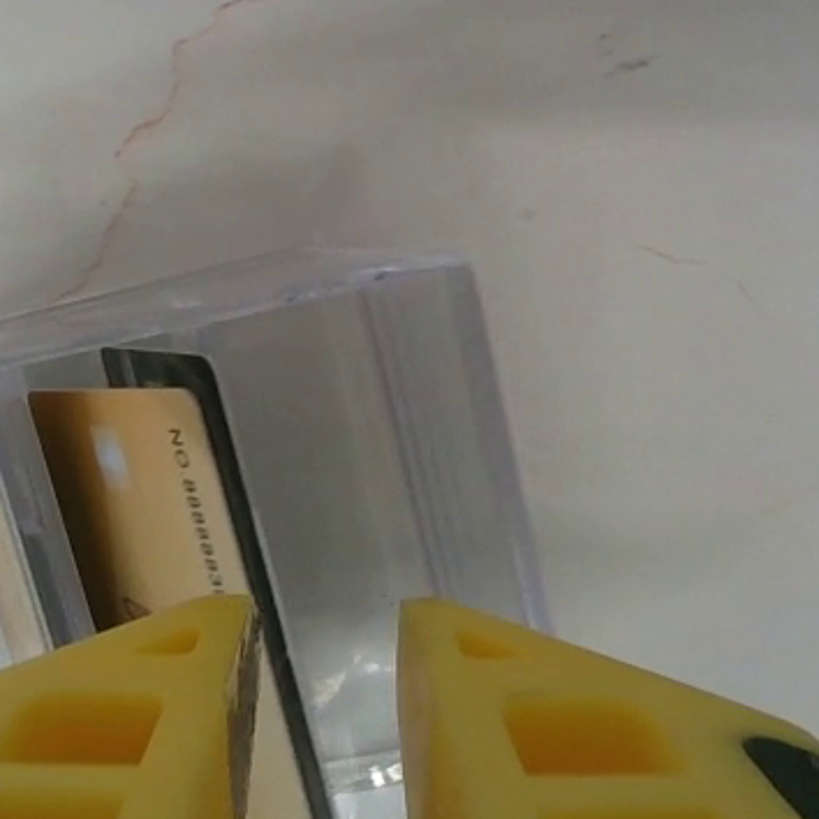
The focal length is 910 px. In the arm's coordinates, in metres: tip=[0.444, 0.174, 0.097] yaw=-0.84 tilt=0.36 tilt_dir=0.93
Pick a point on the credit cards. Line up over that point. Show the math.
Credit cards: pixel (135, 498)
Spot straight below the gripper: (355, 443)
Offset right in the picture ≈ -0.031 m
Offset up in the picture ≈ 0.001 m
Picture right, in the arm's axes = (cos(yaw), sin(yaw)) = (cos(-0.84), sin(-0.84)) = (0.667, -0.745)
Picture up, in the arm's axes = (-sin(yaw), cos(yaw)) = (0.745, 0.667)
Move = offset right · picture right + offset up · picture up = -0.031 · (0.667, -0.745) + 0.001 · (0.745, 0.667) = (-0.020, 0.024) m
Target = tip + move = (0.444, 0.174) + (-0.020, 0.024) = (0.424, 0.198) m
Length of the move = √((-0.020)² + 0.024²) = 0.031 m
Lined up before the move (within 0.02 m)? 0.031 ≥ 0.02, so no
